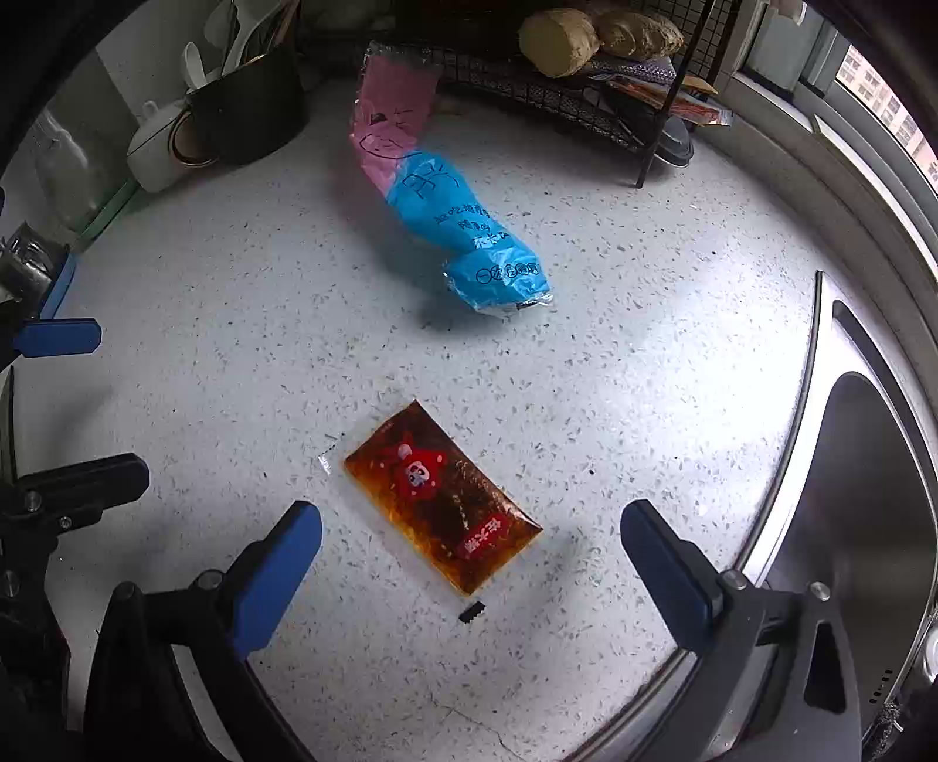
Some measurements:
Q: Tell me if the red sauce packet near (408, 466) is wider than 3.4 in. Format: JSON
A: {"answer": false}
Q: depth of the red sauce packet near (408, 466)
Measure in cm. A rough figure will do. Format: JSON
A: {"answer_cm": 12}
